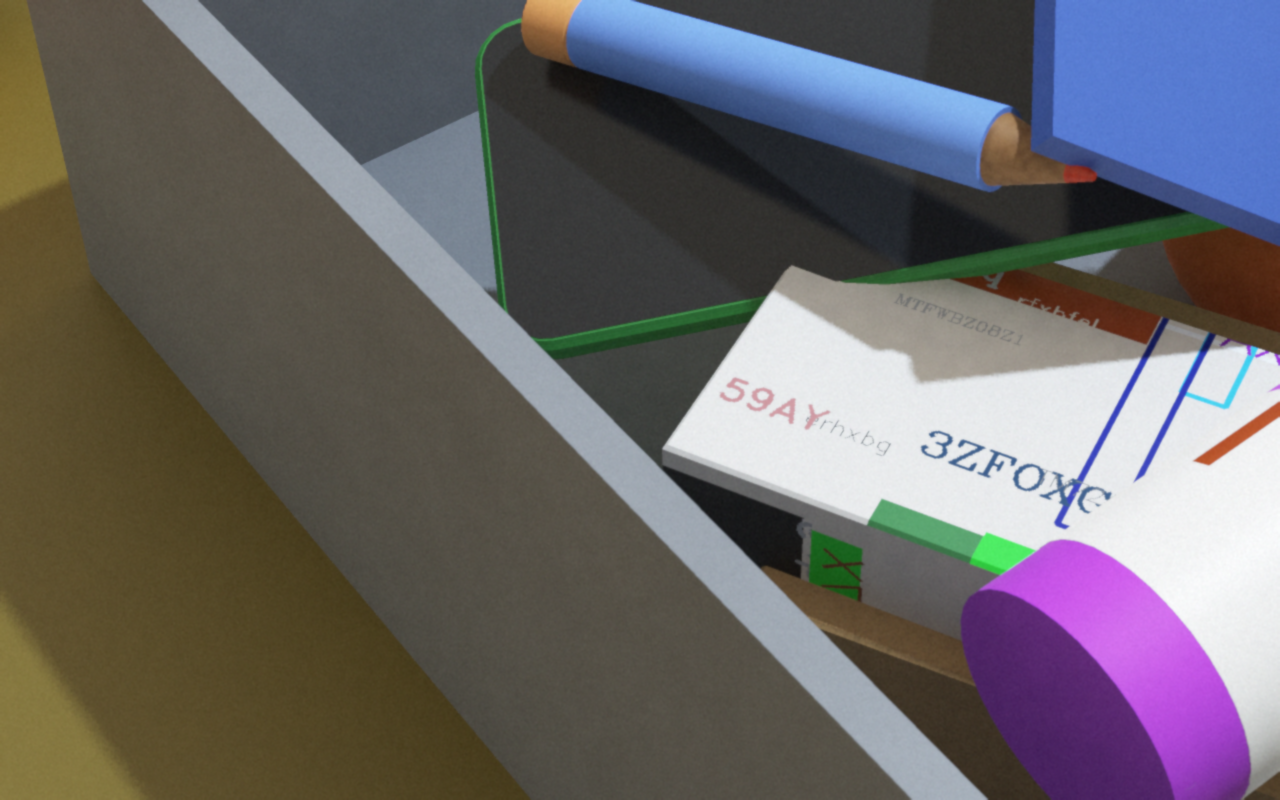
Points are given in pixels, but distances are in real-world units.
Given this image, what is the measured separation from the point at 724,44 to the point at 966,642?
0.448 ft

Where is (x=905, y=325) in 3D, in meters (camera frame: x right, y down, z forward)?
(0.051, -0.014, 0.485)

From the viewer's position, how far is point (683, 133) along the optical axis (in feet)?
1.683

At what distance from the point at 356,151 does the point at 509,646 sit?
0.190 m

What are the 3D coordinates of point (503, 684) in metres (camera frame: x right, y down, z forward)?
(-0.026, 0.053, 0.474)

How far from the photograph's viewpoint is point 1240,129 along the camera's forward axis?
1.527 feet

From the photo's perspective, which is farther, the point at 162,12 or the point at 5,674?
the point at 5,674

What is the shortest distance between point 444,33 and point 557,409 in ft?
0.753

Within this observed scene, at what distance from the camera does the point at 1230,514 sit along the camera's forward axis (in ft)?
1.277

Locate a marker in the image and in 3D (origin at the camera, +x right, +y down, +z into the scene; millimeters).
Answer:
(796, 91), at (30, -58, 476)

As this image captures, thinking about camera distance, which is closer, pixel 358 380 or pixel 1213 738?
pixel 1213 738

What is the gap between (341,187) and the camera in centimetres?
43.5

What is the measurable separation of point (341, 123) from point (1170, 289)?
199 mm

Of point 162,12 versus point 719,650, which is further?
point 162,12

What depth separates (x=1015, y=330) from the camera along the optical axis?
0.484 meters

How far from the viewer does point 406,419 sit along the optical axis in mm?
453

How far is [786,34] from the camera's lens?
1.691 feet

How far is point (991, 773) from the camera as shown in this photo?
1.543 feet
